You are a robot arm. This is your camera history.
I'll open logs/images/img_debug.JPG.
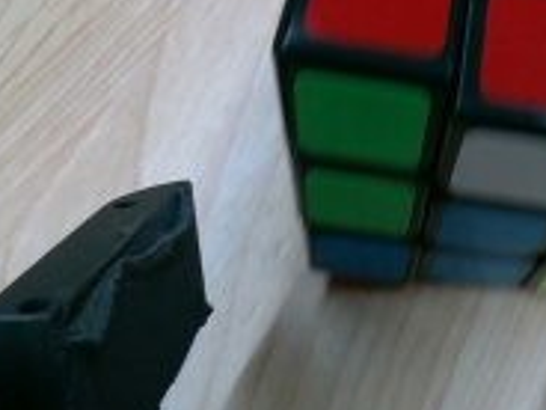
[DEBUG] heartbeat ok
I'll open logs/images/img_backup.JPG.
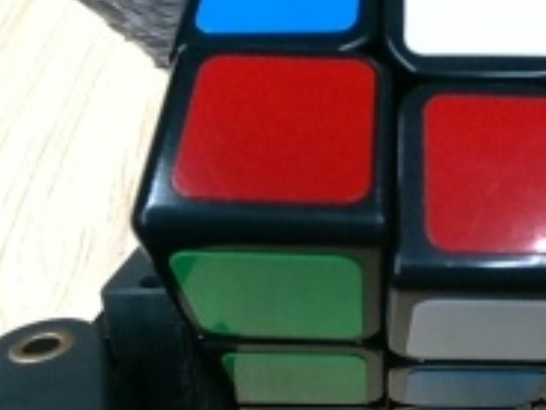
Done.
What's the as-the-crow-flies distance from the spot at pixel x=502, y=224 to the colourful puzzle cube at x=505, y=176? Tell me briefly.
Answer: About 0.5 centimetres apart.
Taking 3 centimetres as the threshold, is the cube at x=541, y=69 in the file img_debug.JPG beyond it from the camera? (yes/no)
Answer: Yes.
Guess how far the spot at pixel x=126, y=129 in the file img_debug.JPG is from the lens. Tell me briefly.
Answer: About 14.0 centimetres.
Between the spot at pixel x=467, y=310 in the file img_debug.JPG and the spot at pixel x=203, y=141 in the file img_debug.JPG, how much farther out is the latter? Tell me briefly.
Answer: By about 2.5 centimetres.
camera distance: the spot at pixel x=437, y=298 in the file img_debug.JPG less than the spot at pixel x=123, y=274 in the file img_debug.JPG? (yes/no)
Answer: No.
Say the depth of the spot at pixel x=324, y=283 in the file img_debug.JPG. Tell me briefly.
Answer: Somewhere near 11.8 centimetres.
